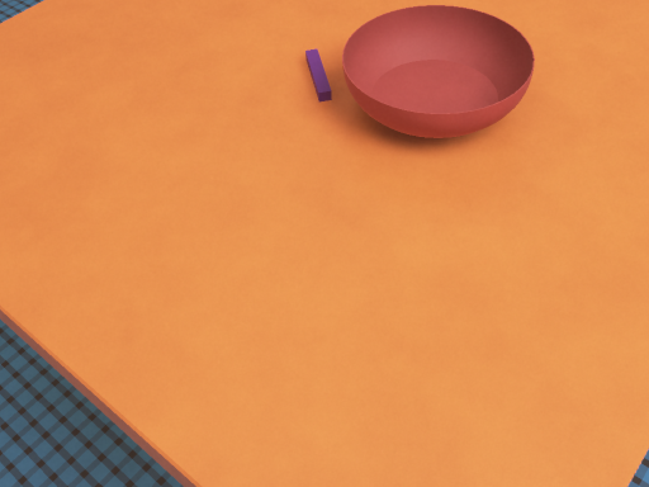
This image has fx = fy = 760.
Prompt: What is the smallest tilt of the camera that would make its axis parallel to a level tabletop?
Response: 48 degrees.

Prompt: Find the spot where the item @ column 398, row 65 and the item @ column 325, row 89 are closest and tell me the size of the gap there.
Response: 0.025 m.

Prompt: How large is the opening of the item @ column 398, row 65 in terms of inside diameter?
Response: 0.171 m.

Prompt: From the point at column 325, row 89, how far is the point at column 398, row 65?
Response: 0.084 m.

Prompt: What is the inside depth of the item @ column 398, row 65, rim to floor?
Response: 0.047 m.

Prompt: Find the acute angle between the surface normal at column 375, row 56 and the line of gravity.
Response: 50 degrees.

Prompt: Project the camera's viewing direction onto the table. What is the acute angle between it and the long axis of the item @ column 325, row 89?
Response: 8 degrees.

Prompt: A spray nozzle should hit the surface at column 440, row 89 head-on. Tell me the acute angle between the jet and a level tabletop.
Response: 90 degrees.

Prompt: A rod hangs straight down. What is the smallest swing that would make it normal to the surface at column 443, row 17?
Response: 81 degrees.

